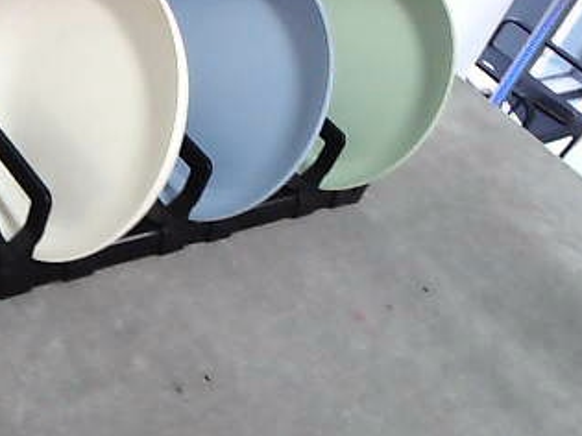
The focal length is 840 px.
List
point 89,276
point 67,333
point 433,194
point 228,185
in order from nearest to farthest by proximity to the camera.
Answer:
point 67,333 < point 89,276 < point 228,185 < point 433,194

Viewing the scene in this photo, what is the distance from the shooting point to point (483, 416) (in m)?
0.632

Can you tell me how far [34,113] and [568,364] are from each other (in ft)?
1.565

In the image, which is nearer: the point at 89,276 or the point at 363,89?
the point at 89,276

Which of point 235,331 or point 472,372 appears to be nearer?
point 235,331

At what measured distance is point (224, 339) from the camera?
1.912ft

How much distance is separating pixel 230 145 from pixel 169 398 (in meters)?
0.206

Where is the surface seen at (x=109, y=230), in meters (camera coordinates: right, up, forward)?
(-0.112, -0.007, 0.515)

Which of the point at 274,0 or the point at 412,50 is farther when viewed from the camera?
the point at 412,50

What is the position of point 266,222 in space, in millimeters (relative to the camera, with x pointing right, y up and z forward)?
(-20, -4, 708)

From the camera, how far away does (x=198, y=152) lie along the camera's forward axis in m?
0.605

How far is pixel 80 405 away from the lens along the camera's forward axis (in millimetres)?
487

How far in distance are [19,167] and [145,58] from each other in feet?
0.344

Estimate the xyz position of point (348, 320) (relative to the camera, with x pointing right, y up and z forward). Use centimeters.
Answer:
(4.5, -8.0, 65.4)

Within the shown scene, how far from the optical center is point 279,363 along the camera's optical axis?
0.587 m

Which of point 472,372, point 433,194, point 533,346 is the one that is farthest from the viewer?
point 433,194

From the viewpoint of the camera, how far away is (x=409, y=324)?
681 mm

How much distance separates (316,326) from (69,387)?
0.686 ft

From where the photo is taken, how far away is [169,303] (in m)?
0.587

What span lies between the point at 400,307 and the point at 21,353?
320mm

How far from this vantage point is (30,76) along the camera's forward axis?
58.7cm

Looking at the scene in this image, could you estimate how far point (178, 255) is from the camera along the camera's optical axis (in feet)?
2.074

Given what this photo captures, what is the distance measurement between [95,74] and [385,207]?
334mm
